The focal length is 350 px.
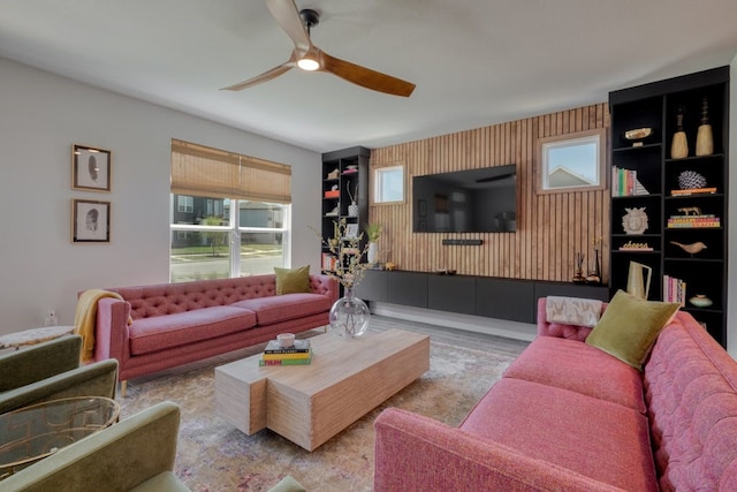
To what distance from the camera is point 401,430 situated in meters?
0.97

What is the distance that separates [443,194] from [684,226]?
2.52 metres

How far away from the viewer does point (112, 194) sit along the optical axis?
358 centimetres

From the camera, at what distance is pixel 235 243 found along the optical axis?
4777 millimetres

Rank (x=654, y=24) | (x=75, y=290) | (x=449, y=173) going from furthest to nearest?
(x=449, y=173) → (x=75, y=290) → (x=654, y=24)

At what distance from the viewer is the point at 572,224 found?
157 inches

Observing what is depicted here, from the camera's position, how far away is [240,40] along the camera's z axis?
259 cm

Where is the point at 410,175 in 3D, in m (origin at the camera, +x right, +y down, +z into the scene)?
(0.64, -1.07, 5.29)

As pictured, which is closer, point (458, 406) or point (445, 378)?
point (458, 406)

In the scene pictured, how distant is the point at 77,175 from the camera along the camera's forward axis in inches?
132

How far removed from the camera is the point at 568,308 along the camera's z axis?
2.60 m

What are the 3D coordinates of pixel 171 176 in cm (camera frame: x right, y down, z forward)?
(-230, -80, 404)

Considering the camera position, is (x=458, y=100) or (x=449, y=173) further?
(x=449, y=173)

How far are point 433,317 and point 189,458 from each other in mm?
3650

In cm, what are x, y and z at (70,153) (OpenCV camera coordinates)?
(-283, -88, 330)

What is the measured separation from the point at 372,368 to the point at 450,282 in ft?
8.12

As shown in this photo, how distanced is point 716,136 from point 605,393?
3088 millimetres

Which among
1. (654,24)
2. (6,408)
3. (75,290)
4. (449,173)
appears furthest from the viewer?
(449,173)

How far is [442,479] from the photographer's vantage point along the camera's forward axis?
2.93 feet

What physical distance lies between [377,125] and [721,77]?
3.27 meters

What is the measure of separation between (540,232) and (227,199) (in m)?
4.04

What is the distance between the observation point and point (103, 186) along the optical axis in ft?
11.5
